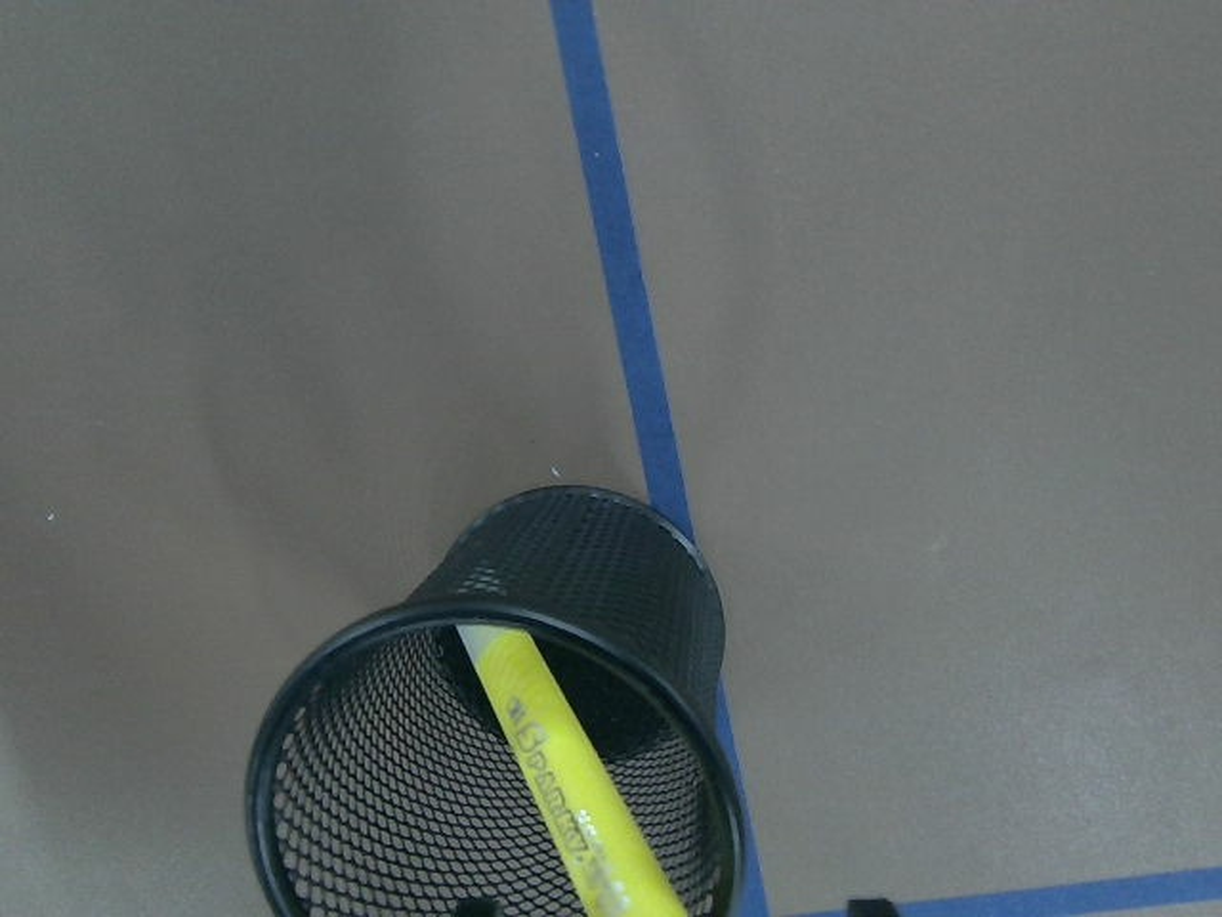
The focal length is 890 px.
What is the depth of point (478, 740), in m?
0.24
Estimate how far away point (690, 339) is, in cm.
22.9
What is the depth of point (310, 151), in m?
0.23
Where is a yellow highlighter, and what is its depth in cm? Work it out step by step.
Location: (613, 868)
Opposite edges: (533, 793), (598, 756)
Size in the image = √((598 − 533)² + (793 − 756)²) = 75 px
True size ≈ 1.4 cm
Depth = focal length × true size / size in the image = 890 × 1.4 / 75 = 16.6 cm
